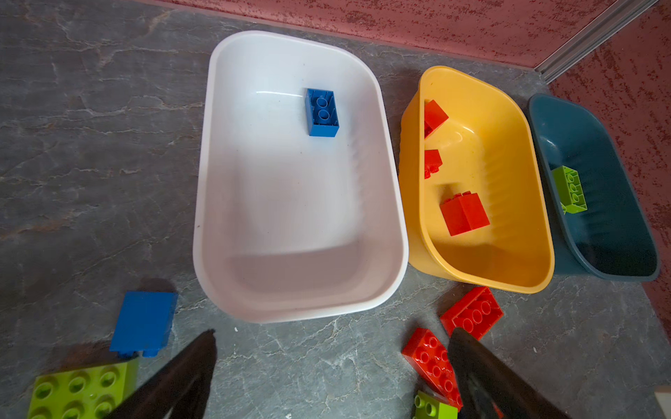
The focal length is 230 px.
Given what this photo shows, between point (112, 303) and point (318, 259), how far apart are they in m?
0.170

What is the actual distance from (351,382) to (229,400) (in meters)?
0.104

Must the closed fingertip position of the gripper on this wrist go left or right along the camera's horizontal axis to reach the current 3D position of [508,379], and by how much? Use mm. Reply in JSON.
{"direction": "right", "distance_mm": 51}

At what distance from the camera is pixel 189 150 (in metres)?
0.240

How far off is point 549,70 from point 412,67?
38.1cm

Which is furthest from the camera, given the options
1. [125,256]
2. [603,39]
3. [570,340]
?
[603,39]

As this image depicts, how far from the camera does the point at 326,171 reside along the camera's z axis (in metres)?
0.273

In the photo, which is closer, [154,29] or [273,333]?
[273,333]

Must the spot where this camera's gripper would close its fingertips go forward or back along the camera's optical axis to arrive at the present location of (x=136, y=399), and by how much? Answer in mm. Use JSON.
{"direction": "back", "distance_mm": 32}

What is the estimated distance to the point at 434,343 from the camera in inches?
9.06

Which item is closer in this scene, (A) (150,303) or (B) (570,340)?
(A) (150,303)

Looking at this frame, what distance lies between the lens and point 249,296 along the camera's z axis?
21.0 cm

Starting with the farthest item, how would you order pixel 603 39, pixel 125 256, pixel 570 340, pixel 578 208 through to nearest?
pixel 603 39, pixel 578 208, pixel 570 340, pixel 125 256

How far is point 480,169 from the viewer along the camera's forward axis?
34.5cm

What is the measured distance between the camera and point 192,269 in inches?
8.22

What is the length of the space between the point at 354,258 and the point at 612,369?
0.378 meters

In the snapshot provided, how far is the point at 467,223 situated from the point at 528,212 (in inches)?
3.04

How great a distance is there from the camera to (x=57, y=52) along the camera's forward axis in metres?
0.233

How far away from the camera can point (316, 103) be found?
10.74 inches

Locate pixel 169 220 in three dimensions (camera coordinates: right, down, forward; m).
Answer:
(-0.150, 0.011, 0.215)

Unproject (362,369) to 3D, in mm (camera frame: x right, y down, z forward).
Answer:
(28, 143, 223)

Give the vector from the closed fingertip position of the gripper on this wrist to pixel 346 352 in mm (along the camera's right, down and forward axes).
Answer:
(13, 77, 130)

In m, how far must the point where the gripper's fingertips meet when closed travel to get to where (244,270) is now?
0.147

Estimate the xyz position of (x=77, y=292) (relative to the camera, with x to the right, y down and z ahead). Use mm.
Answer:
(-198, 61, 183)

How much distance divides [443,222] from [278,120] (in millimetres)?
233

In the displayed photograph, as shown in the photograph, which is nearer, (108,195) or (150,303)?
(150,303)

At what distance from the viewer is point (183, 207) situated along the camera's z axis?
22.2cm
